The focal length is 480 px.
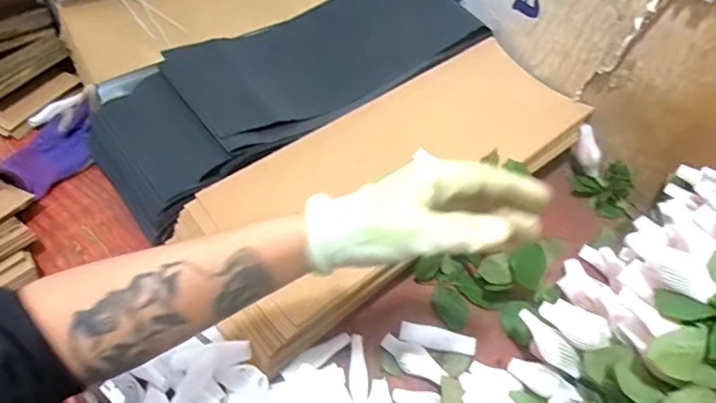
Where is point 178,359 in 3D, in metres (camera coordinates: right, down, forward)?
(-0.197, 0.172, 0.525)

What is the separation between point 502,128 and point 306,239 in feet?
1.732

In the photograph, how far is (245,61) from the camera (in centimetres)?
75.6

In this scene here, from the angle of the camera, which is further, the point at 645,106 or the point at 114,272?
the point at 645,106

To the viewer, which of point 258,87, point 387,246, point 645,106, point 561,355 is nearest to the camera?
point 387,246

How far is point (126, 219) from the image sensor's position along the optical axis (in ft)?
2.316

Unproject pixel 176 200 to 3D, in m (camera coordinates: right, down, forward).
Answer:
(-0.224, -0.001, 0.594)

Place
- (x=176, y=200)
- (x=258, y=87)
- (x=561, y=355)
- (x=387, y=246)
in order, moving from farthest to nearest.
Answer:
(x=258, y=87)
(x=176, y=200)
(x=561, y=355)
(x=387, y=246)

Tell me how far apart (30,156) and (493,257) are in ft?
2.207

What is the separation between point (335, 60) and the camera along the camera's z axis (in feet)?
2.764

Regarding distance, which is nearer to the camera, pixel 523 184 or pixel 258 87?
pixel 523 184

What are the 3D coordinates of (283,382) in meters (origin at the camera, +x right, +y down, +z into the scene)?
(-0.082, 0.200, 0.530)

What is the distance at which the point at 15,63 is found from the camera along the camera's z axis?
78.3 cm

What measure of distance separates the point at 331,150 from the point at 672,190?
1.507 ft

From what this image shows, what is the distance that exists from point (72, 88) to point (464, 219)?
77.2 cm

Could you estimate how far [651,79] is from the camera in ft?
2.110

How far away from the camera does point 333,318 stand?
21.51 inches

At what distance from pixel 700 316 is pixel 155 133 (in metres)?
0.708

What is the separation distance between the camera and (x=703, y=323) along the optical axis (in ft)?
1.373

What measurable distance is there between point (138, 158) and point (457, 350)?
0.532 metres

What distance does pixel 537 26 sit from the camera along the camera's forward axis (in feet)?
2.475

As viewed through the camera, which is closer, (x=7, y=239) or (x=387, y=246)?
(x=387, y=246)

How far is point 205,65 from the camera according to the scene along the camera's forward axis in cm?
73.3
